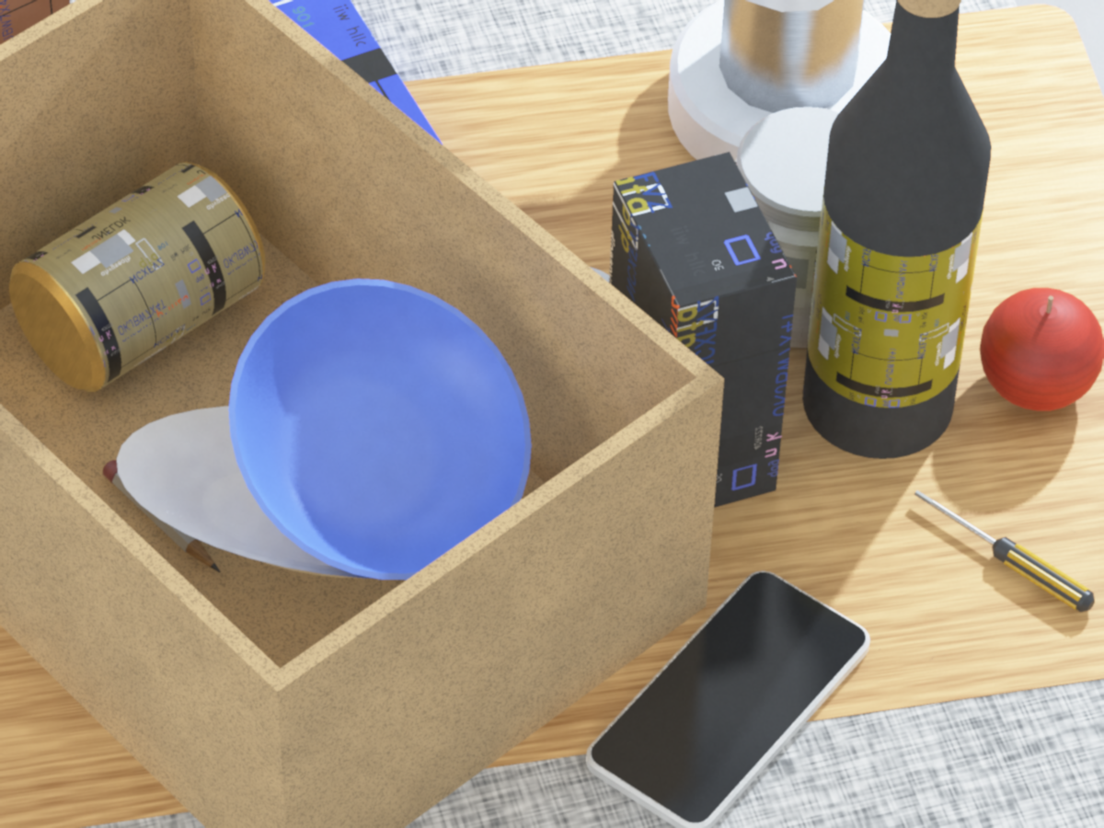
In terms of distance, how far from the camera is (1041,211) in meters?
2.116

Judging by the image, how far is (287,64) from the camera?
1.965 meters

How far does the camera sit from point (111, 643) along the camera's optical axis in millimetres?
1827

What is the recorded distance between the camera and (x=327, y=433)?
1.878 metres

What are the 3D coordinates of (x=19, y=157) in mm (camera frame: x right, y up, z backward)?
(-261, 126, -1990)

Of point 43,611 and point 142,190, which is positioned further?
point 142,190

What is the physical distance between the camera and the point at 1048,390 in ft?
6.544

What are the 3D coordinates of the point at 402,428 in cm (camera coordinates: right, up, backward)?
(-7.0, -0.7, -189.3)

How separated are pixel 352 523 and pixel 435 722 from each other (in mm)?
107

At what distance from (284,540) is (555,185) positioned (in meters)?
0.315

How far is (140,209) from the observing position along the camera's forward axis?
200.2 cm

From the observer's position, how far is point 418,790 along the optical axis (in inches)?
72.85

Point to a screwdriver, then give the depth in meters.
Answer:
[1028, 564], 1.953 meters

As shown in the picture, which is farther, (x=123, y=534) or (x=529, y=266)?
(x=529, y=266)

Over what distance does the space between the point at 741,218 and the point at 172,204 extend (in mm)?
297

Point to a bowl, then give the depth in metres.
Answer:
(377, 426), 1.889 metres

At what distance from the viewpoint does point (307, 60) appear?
1.946m

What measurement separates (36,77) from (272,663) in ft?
1.277

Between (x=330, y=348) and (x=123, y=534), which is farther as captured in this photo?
(x=330, y=348)
